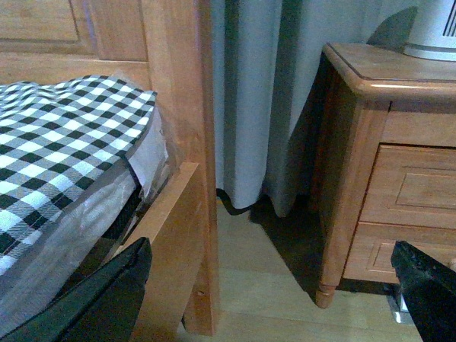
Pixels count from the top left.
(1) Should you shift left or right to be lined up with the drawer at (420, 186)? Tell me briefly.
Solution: Right!
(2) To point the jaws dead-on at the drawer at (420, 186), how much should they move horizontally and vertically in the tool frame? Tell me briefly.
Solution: Move 263 millimetres to the right and 161 millimetres down.
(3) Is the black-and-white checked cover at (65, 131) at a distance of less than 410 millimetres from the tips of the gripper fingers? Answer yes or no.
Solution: Yes
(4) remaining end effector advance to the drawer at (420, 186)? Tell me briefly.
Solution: Still 322 millimetres.
